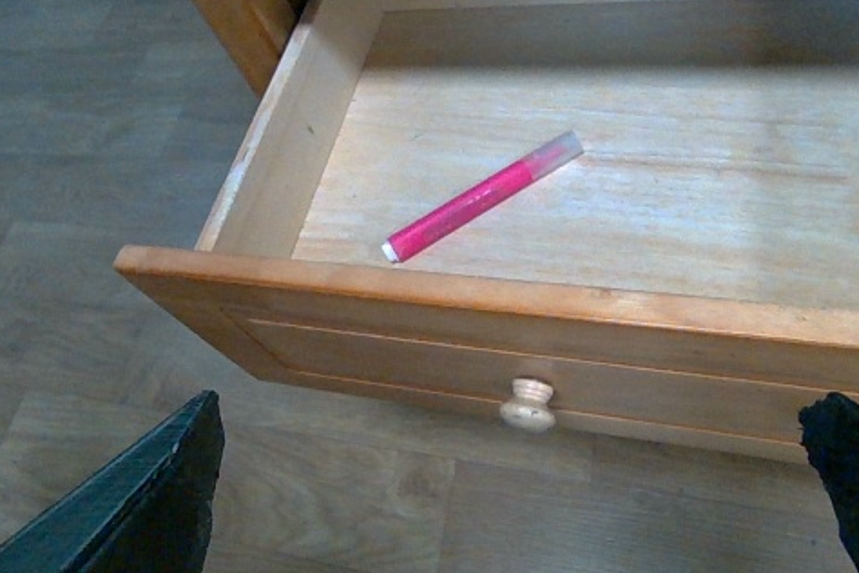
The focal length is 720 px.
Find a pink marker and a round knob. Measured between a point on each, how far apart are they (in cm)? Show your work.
Pink marker: pixel (481, 196), depth ~ 40.7 cm
Round knob: pixel (530, 399), depth ~ 31.3 cm
Difference in the image plane ~ 9.6 cm
Depth difference = 40.7 - 31.3 = 9.4 cm
Straight-line distance = sqrt(difference in the image plane**2 + depth difference**2) = sqrt(9.6**2 + 9.4**2) = 13.4 cm
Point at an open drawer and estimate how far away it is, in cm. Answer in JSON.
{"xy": [410, 330], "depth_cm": 30.2}
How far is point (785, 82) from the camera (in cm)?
40.0
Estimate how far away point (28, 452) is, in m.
0.785
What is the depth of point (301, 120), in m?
0.427
